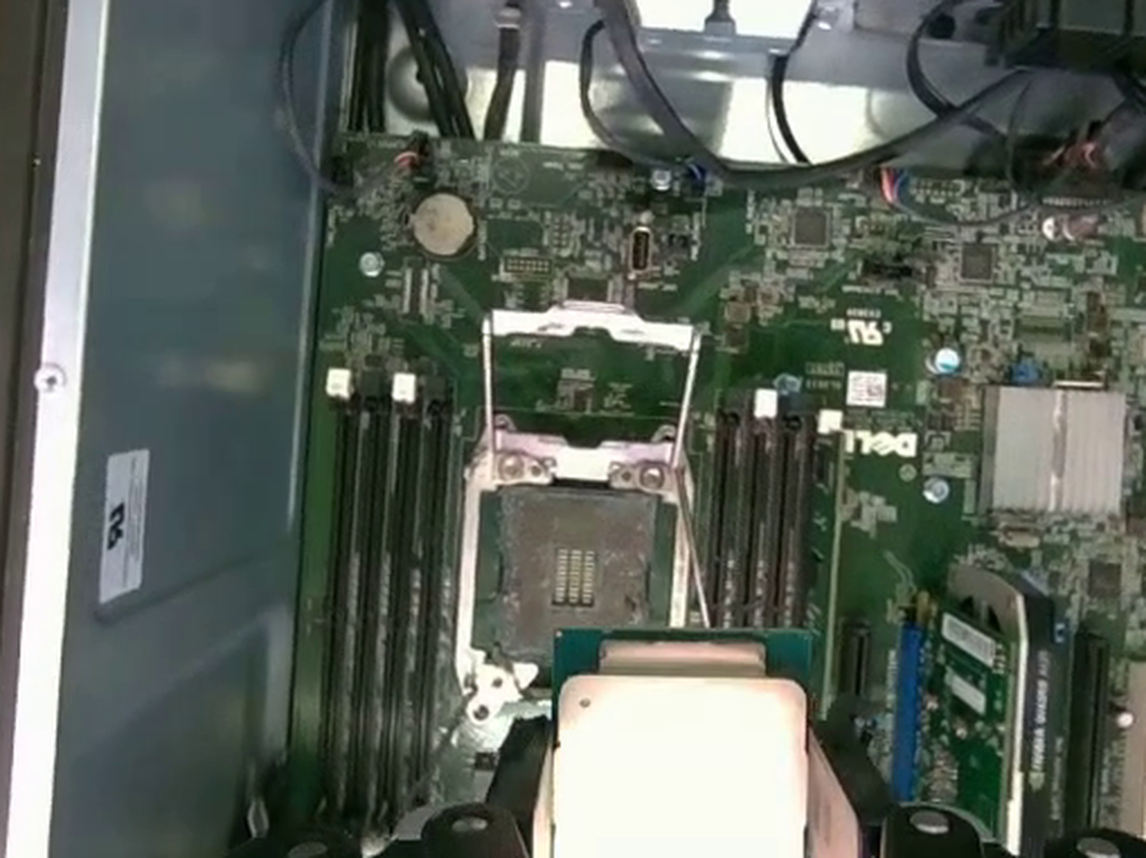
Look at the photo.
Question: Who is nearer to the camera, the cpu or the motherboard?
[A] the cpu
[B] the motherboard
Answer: [A]

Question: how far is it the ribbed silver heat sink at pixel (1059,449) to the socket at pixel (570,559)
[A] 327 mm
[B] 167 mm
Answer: [B]

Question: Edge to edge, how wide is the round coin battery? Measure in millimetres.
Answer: 20 mm

